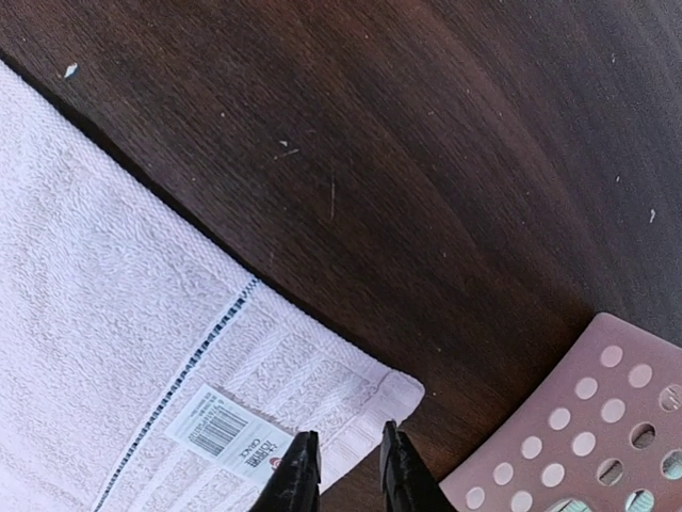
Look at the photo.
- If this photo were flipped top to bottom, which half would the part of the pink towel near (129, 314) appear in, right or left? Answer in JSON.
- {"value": "left"}
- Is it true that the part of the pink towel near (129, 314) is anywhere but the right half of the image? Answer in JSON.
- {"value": "yes"}
